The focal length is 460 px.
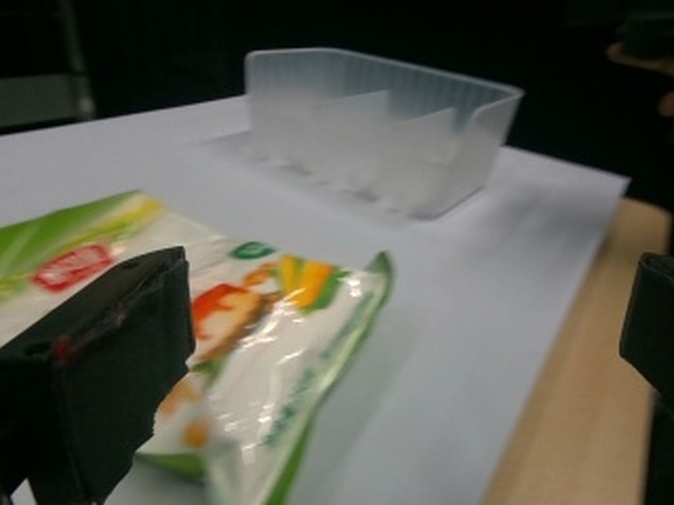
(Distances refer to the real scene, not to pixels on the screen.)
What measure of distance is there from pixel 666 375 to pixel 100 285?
9.4 centimetres

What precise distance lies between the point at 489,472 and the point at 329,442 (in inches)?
2.61

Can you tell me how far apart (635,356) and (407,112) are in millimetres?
430

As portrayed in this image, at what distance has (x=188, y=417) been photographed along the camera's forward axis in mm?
162

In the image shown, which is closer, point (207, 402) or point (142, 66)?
point (207, 402)

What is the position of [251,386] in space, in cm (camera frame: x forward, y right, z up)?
(16.7, -3.1, -4.8)

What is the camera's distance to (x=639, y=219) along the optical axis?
439 mm

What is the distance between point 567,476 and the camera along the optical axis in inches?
7.82

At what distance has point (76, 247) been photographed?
0.837 feet

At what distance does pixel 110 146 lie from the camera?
0.46 metres

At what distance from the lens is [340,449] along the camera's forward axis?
18.8 cm

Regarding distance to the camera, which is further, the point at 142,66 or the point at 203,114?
the point at 142,66

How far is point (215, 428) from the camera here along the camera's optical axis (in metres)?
0.16

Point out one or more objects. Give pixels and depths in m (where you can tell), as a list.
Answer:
- bag (234, 337): 0.183 m
- bin (382, 127)

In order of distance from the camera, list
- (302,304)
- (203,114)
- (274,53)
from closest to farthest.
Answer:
1. (302,304)
2. (274,53)
3. (203,114)

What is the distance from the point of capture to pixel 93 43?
2148 millimetres

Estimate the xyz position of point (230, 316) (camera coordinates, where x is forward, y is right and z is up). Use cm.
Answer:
(19.2, -4.4, -2.7)

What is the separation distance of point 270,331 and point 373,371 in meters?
0.07
